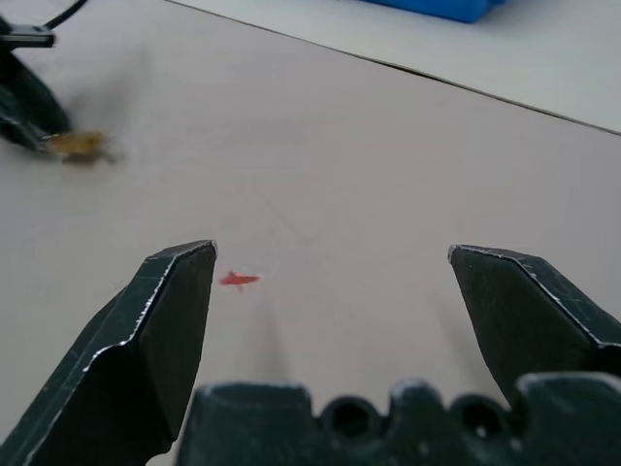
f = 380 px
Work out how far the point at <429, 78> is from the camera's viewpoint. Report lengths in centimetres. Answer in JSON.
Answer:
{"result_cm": 25.6}
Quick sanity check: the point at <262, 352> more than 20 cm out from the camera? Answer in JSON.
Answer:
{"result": false}
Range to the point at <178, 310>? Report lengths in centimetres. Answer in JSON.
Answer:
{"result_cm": 7.2}
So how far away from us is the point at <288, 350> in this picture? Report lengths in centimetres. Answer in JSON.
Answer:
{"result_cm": 14.1}
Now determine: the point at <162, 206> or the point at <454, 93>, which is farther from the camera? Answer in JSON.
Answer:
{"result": "point at <454, 93>"}
